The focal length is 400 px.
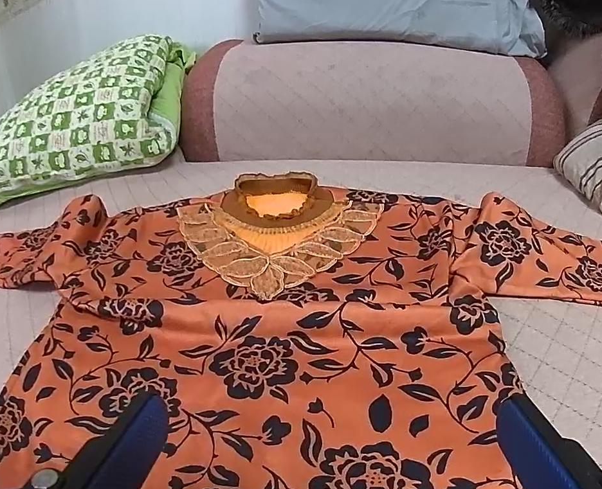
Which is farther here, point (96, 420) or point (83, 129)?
point (83, 129)

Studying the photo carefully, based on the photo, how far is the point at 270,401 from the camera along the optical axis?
280 millimetres

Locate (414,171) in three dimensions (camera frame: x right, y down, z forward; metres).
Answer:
(0.212, -0.139, 0.715)

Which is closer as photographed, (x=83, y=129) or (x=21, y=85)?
(x=83, y=129)

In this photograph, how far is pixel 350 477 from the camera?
224mm

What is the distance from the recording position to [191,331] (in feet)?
1.15

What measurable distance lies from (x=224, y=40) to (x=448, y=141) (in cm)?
65.8

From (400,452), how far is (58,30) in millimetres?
1433

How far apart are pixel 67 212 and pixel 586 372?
2.204 feet

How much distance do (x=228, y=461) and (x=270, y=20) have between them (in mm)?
901

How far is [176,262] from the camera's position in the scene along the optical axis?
1.540ft

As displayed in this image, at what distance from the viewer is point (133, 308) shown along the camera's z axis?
374mm

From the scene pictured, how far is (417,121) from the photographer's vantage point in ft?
2.47

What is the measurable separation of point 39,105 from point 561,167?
1.10 metres

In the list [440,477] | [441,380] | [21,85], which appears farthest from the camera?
[21,85]

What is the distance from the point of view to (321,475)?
227 mm

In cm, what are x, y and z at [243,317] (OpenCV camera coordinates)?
(-5.3, 6.7, 35.6)

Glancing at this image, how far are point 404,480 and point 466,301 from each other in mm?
193

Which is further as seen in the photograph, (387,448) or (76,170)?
(76,170)

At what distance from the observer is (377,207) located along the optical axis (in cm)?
55.0

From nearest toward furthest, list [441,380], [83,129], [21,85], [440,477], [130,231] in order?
[440,477]
[441,380]
[130,231]
[83,129]
[21,85]

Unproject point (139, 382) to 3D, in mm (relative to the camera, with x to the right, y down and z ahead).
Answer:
(-139, 115, 301)

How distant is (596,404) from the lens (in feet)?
0.86
